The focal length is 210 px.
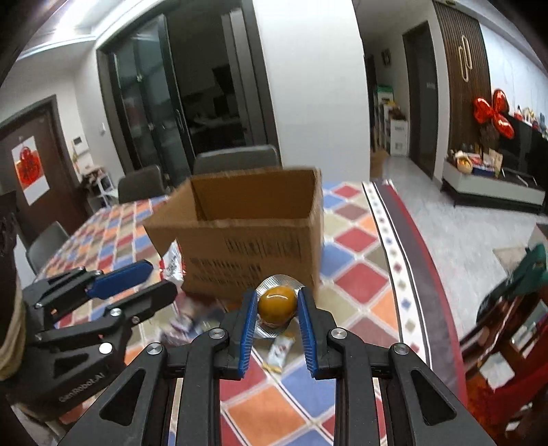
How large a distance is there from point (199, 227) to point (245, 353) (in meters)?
0.175

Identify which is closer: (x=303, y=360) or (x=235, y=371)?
(x=235, y=371)

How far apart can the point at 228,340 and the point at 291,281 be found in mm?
68

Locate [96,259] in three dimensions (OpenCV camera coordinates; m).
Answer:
(-0.577, 0.075, 0.486)

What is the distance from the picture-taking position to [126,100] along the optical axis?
1.260 metres

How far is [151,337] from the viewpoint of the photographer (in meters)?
0.271

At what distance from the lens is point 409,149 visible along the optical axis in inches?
104.88

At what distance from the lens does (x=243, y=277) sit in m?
0.264

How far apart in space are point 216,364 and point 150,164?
7.000 feet

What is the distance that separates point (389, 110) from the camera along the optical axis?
2.712 m

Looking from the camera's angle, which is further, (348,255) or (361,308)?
(348,255)

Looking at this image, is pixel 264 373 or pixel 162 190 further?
pixel 162 190

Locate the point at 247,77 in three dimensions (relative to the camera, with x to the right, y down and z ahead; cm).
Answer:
(-20.8, -110.7, 115.6)

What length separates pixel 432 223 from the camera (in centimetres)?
146.3

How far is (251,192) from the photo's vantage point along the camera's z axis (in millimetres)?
349

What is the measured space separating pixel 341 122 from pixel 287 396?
1339 mm

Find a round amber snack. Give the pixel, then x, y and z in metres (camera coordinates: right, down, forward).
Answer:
(276, 302), at (0.000, 0.038, 0.117)

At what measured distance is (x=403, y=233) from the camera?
374 mm
